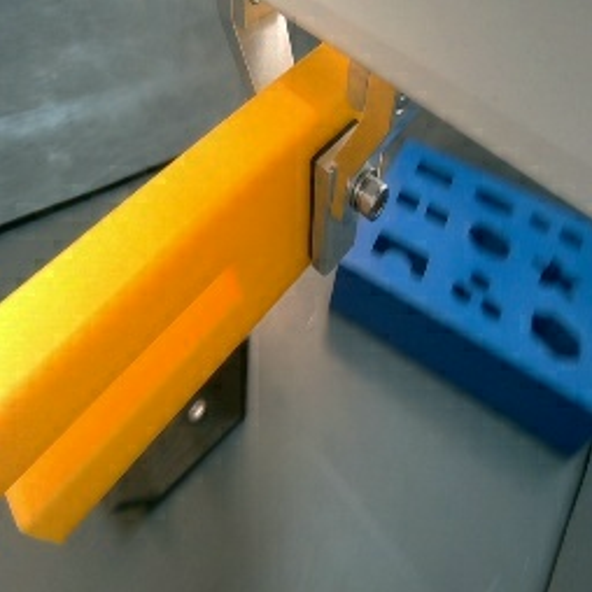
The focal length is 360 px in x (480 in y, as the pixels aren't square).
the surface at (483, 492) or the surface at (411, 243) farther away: the surface at (411, 243)
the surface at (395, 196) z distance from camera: 0.403 metres
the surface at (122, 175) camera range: 0.431 metres
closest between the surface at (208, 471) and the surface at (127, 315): the surface at (127, 315)
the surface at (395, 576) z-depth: 0.242 metres
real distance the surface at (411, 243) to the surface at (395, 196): 0.061 metres
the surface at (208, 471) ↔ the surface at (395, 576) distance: 0.139 metres
